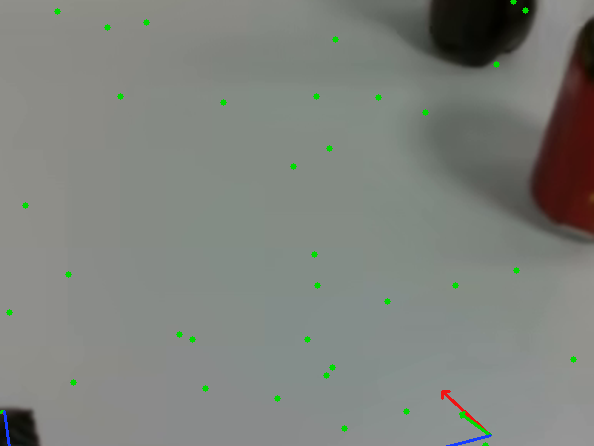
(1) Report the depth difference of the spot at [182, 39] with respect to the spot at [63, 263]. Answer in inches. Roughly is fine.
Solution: approximately 4 inches
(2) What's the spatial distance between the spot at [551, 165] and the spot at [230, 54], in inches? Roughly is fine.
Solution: approximately 8 inches
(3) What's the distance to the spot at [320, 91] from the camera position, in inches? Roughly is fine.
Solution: approximately 20 inches
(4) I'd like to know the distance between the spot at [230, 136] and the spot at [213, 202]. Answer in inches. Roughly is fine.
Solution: approximately 2 inches
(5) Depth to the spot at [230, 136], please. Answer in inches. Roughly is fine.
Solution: approximately 19 inches
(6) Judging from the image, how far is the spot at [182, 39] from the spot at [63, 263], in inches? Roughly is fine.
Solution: approximately 6 inches
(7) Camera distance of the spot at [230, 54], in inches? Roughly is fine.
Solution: approximately 21 inches
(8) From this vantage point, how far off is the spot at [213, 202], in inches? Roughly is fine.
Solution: approximately 18 inches
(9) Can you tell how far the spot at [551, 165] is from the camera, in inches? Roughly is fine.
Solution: approximately 17 inches
